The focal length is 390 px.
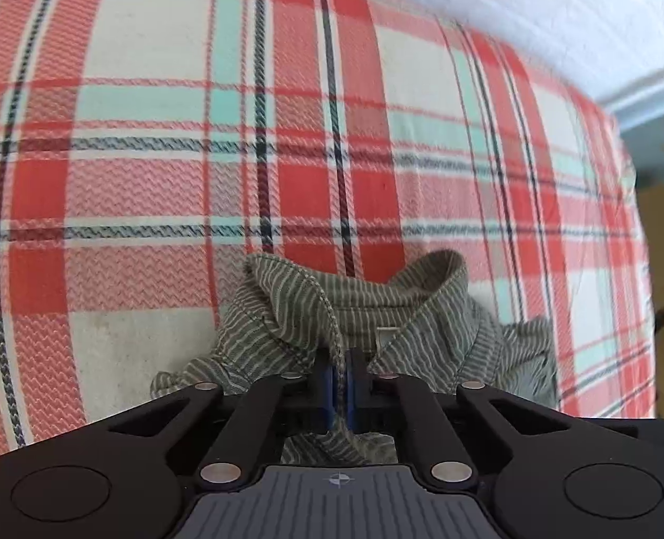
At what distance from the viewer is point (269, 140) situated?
21.4 cm

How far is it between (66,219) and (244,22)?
6.50 inches

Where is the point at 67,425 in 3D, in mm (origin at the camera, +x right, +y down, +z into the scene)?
(-130, 77, 150)

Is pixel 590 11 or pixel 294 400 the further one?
pixel 590 11

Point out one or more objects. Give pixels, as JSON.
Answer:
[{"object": "crumpled grey-green striped shirt", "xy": [373, 324]}]

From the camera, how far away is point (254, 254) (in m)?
0.18

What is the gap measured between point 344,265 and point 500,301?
5.21 inches

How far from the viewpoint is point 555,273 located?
1.042 feet

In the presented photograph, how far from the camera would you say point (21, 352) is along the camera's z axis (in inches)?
5.67

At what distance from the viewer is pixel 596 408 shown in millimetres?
334

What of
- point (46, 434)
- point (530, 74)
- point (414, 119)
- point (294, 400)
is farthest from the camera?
point (530, 74)

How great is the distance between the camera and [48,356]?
0.494ft

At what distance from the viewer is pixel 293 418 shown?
0.09 meters

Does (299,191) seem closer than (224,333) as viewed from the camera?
No

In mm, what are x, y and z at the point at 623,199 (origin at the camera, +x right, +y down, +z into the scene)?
(399, -94, 422)

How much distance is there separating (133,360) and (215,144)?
12.1cm

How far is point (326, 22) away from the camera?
0.24 metres

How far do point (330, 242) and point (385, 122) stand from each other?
9.6 cm
